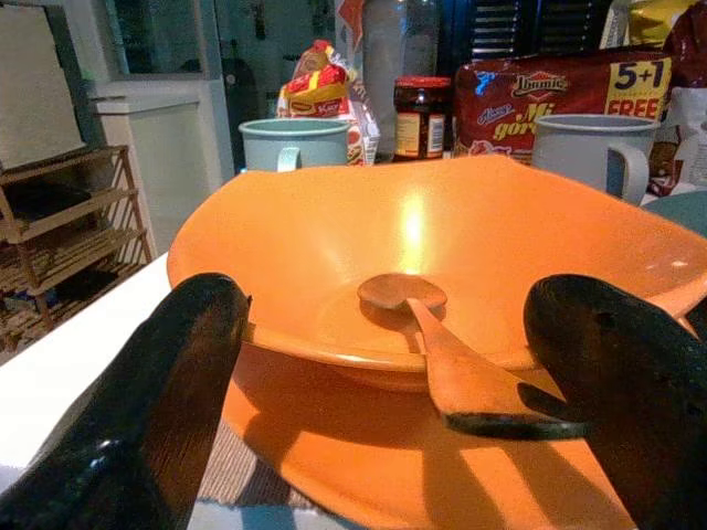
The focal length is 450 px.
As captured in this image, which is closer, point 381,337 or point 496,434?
point 496,434

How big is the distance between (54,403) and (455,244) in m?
0.190

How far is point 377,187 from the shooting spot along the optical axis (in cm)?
24.8

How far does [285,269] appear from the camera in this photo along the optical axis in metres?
0.209

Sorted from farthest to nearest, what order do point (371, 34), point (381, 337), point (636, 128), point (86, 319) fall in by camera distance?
point (371, 34)
point (636, 128)
point (86, 319)
point (381, 337)

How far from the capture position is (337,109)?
0.438 m

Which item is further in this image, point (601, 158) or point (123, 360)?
point (601, 158)

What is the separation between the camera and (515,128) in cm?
40.1

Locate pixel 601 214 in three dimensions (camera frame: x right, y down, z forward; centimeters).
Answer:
(10.4, -1.9, 18.8)

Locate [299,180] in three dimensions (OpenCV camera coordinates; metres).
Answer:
(-0.029, -0.043, 0.240)

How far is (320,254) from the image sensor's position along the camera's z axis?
0.742 feet

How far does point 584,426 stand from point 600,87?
39.4 cm

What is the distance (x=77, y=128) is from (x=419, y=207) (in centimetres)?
137.5

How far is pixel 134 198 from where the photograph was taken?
151.8 cm

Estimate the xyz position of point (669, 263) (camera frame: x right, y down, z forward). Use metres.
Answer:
(0.103, 0.001, 0.145)

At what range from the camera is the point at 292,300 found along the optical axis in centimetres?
20.0

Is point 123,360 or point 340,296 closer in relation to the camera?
point 123,360

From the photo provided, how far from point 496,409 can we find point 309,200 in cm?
18.1

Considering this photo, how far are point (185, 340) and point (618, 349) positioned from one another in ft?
0.229

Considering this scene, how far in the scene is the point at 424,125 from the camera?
1.512 ft

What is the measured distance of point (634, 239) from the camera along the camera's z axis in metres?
0.167

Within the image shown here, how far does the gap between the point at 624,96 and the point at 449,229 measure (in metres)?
0.259

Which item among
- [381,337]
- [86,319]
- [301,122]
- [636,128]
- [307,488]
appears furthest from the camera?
[301,122]
